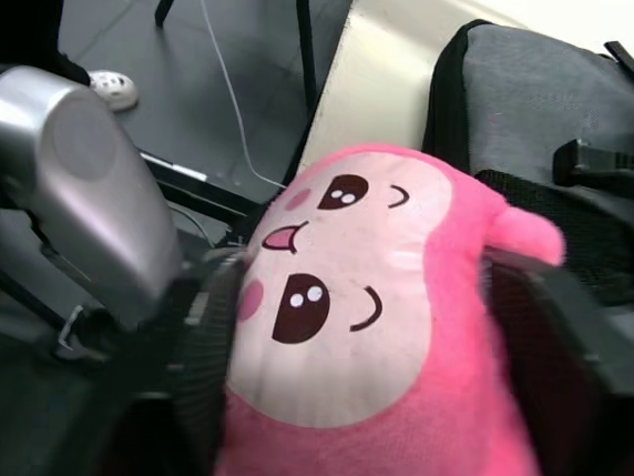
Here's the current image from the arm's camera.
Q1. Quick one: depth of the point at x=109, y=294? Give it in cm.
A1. Approx. 39.7cm

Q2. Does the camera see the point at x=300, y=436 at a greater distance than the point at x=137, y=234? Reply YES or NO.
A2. NO

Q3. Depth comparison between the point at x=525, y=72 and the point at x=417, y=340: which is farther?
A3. The point at x=525, y=72

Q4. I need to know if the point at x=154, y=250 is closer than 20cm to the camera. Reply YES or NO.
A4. NO

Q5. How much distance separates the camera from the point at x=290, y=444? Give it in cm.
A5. Approx. 6.7cm

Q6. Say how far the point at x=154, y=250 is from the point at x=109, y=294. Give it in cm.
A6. Approx. 6.1cm

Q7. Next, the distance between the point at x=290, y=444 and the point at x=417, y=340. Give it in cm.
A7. Approx. 2.5cm

